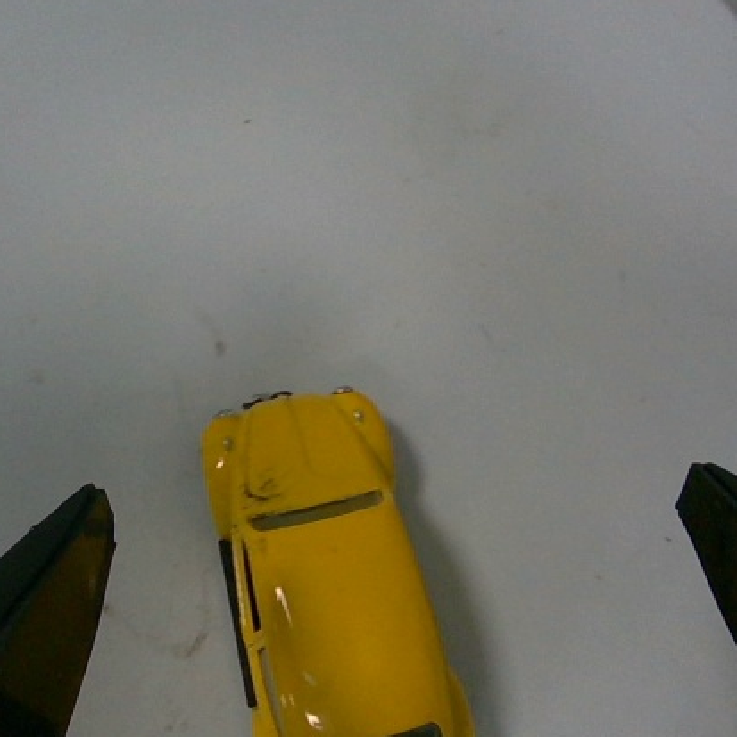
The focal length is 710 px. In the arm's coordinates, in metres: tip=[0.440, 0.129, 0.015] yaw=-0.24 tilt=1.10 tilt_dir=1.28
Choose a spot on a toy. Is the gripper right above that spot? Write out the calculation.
Toy: at (316, 566)
Going straight down, the gripper lands at: (319, 586)
Gap right in the image: about -0.001 m
Gap up in the image: about 0.004 m
Image right, in the arm's axes = (cos(yaw), sin(yaw)) = (cos(-0.24), sin(-0.24)) = (0.971, -0.238)
Image up, in the arm's axes = (-sin(yaw), cos(yaw)) = (0.238, 0.971)
Move = gap right * image right + gap up * image up = -0.001 * (0.971, -0.238) + 0.004 * (0.238, 0.971) = (0.000, 0.004) m
New position = tip + move = (0.440, 0.129) + (0.000, 0.004) = (0.440, 0.133) m
Length of the move = sqrt(0.000^2 + 0.004^2) = 0.004 m
Lined up (within 0.02 m)? 0.004 < 0.02, so yes
